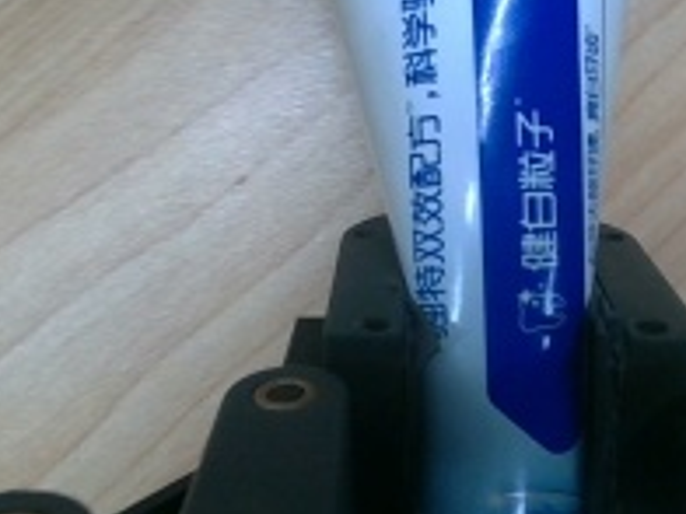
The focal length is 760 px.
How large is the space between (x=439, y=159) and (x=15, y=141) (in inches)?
2.89

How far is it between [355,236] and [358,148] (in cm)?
1.4

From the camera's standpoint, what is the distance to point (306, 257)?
122mm

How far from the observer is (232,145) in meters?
0.12

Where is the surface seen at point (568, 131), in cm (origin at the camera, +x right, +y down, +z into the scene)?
(2.5, -1.4, 8.1)

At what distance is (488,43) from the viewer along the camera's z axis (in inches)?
3.17

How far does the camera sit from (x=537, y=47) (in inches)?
3.16

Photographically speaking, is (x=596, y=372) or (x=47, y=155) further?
(x=47, y=155)

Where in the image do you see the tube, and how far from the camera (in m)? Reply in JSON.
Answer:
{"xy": [505, 134], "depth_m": 0.082}

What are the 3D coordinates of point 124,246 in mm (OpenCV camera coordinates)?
(-34, -1, 124)

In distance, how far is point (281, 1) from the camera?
0.400 feet

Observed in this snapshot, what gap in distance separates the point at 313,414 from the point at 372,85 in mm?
39

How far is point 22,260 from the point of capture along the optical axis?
0.411 ft

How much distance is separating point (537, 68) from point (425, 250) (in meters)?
0.02

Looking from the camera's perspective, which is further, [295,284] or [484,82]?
[295,284]

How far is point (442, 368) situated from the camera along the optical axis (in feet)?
0.28

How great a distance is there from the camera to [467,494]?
84 mm
